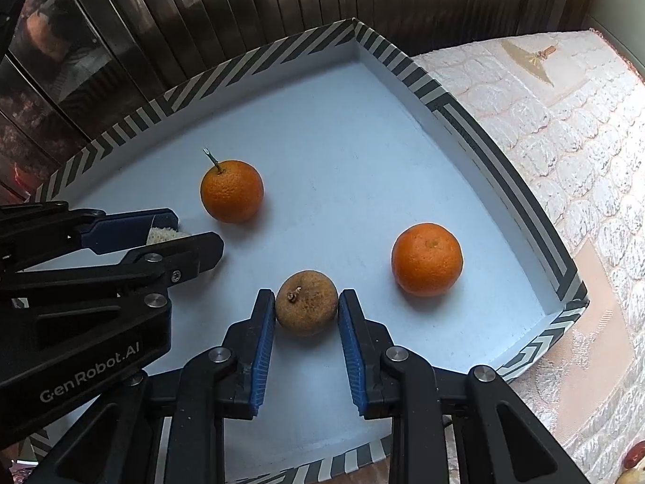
the brown fruit at column 308, row 298 width estimate: 2.7 centimeters
the brown fruit at column 308, row 298 z-depth: 11.1 centimeters
